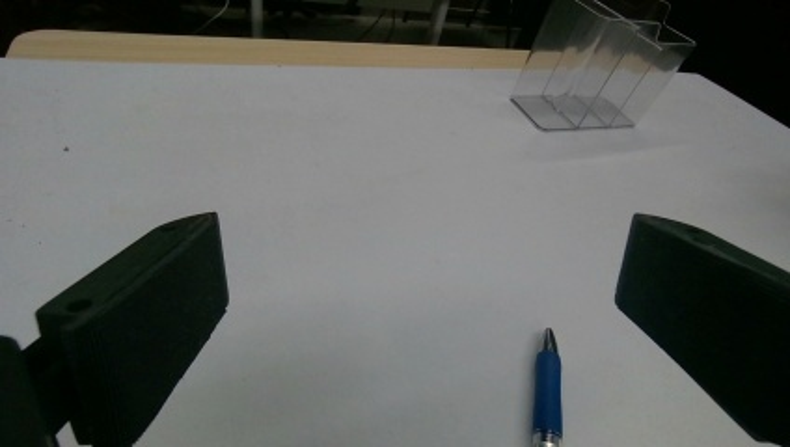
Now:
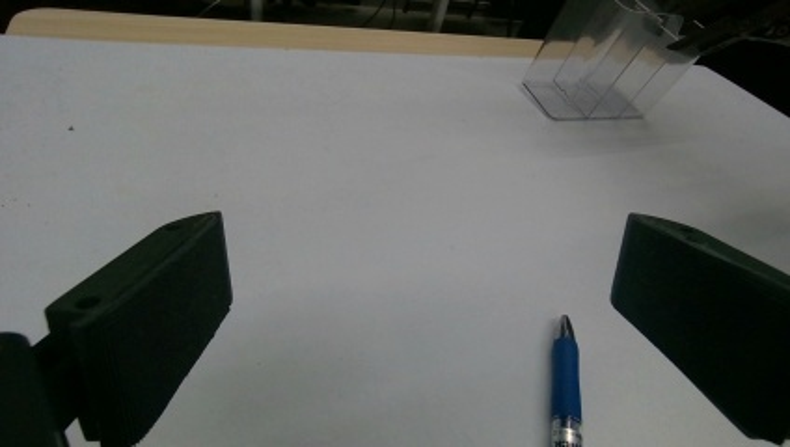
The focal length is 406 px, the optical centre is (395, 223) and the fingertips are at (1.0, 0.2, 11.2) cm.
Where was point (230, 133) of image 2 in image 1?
[223, 149]
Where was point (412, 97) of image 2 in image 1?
[402, 112]
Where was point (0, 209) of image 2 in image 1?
out of view
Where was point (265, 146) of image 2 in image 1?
[257, 161]
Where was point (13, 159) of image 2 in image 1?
[10, 180]
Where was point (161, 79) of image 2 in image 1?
[155, 98]
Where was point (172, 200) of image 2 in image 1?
[164, 217]
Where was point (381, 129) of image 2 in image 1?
[371, 143]
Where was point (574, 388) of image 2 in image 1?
[555, 402]
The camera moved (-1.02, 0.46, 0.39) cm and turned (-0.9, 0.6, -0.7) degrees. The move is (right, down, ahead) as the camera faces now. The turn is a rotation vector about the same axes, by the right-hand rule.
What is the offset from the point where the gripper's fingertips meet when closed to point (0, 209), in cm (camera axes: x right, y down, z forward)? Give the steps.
In image 1: out of view, so can't triangulate
Estimated depth ≈ 18.9 cm
Right of the camera = (x − centre x) × depth / focal length = (0 − 395) × 18.9 / 406 = -18.4 cm
Down from the camera = (y − centre y) × depth / focal length = (209 − 223) × 18.9 / 406 = -0.7 cm
From the fingertips = (right, down, depth) − fingertips = (-18.4, -0.7, 18.9) − (1.0, 0.2, 11.2) = (-19.4, -0.9, 7.7) cm
Is that point where the fingertips would close? no
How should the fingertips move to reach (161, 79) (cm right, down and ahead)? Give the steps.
In image 1: (155, 98)
Lens distortion: small
With the camera's turn undone = (155, 98) rotated by (0.9, -0.6, 0.7) degrees = (150, 87)
Shift in x = 150 − 161 = -11 px
Pixels from centre = 150 − 395 = -245 px
Depth = (focal length × move right − pixels from centre × move ahead) / shift = (406 × (-1.02) − (-245) × 0.39) / (-11) = (-414.12 − (-95.55)) / (-11) = -318.57 / (-11) = 29.0 cm
Right of the camera ≈ -16.9 cm
Down from the camera ≈ -10.4 cm
From the fingertips = (right, down, depth) − fingertips = (-16.9, -10.4, 29.0) − (1.0, 0.2, 11.2) = (-17.9, -10.6, 17.8) cm
Is that point where the fingertips would close? no
